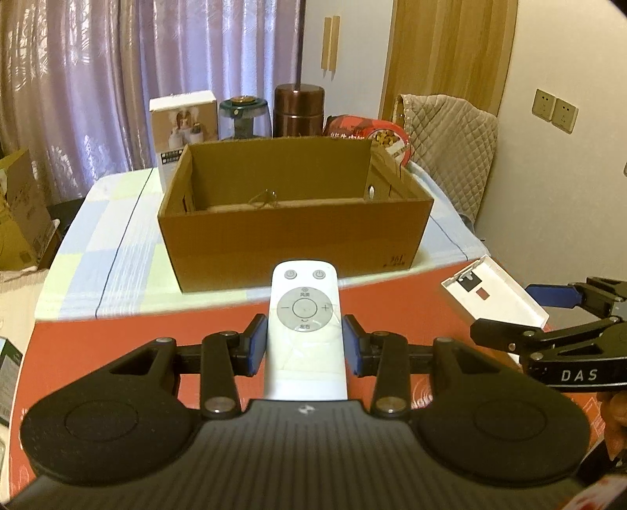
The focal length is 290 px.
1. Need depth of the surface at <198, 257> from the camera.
In this image, the depth of the surface at <198, 257> is roughly 32.8 cm.
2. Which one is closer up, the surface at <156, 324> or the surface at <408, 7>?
Looking at the surface at <156, 324> and the surface at <408, 7>, what sits nearer the lens is the surface at <156, 324>.
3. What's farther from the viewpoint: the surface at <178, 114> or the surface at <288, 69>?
When the surface at <178, 114> and the surface at <288, 69> are compared by camera distance, the farther is the surface at <288, 69>.
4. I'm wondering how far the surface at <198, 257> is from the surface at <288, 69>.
The estimated distance from the surface at <198, 257> to the surface at <288, 69> is 129.0 cm.
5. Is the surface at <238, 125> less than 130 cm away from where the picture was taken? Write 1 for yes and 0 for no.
1
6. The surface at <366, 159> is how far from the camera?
From the viewpoint of this photo, the surface at <366, 159> is 51.5 cm away.
